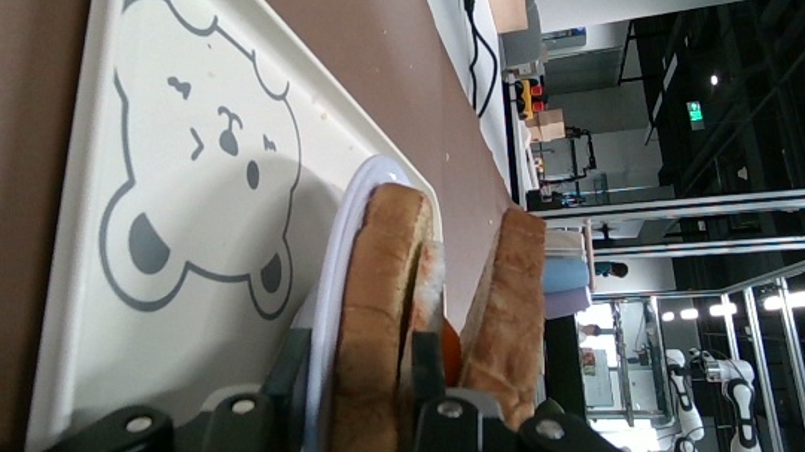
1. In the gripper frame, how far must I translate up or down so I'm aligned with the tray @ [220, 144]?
up: 66 millimeters
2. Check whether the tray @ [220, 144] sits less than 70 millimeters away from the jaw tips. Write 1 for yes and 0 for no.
0
